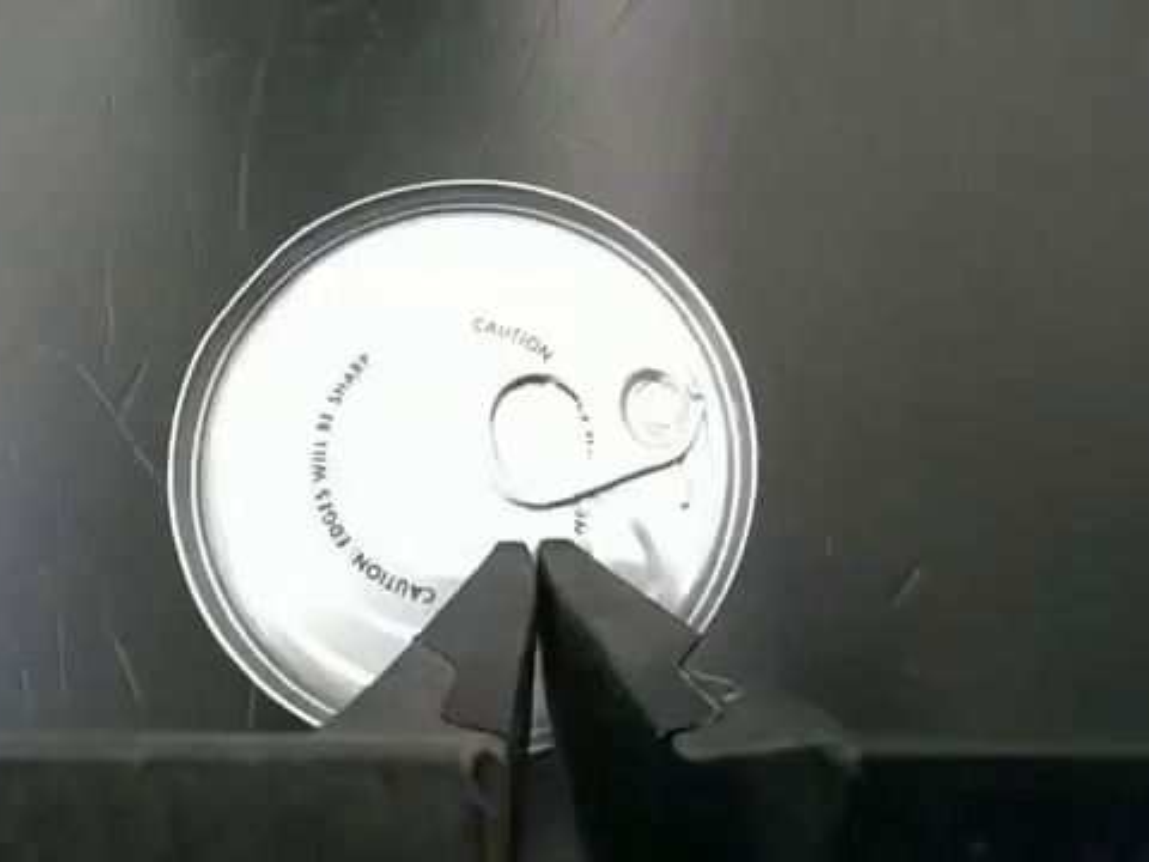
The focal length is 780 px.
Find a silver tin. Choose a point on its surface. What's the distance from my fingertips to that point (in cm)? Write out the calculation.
Where the fingertips would meet: pixel (538, 573), depth ≈ 11.0 cm
Silver tin: pixel (460, 444), depth ≈ 13.8 cm
Forward = object depth - fingertip depth = 13.8 - 11.0 = 2.8 cm
Right of the fingertips ≈ -1.1 cm
Down from the fingertips ≈ -1.8 cm
Total distance = sqrt(forward^2 + right^2 + down^2) = sqrt(2.8^2 + (-1.1)^2 + (-1.8)^2) = 3.5 cm
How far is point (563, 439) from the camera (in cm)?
13.7
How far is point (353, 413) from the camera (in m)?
0.141
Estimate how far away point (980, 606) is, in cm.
13.2
